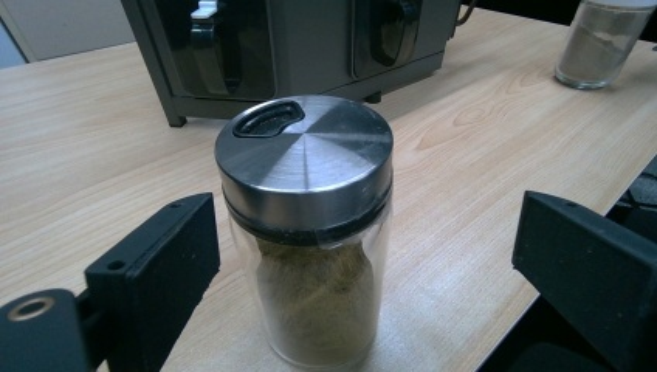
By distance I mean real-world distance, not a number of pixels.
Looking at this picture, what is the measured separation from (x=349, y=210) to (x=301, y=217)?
0.047 ft

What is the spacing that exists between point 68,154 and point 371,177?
0.319 m

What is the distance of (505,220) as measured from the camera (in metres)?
0.235

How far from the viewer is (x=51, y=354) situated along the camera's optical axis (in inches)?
1.86

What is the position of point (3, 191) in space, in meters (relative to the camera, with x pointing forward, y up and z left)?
(0.261, -0.004, 0.253)

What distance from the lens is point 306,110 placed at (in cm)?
11.0

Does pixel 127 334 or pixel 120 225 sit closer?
pixel 127 334

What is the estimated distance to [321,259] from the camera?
10.7cm

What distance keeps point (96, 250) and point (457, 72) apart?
17.74 inches

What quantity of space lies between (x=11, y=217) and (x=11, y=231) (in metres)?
0.017

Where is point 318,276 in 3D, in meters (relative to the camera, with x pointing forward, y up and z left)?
(0.112, -0.030, 0.003)

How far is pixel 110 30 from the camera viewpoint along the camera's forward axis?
1.312m

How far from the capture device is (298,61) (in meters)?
0.287

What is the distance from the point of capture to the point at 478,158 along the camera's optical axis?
0.295m

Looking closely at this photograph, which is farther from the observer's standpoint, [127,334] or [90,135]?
[90,135]

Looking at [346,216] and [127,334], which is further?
[346,216]

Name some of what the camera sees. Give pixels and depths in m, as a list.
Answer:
- steel lid (310, 225): 0.098 m

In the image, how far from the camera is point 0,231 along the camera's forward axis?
8.93 inches
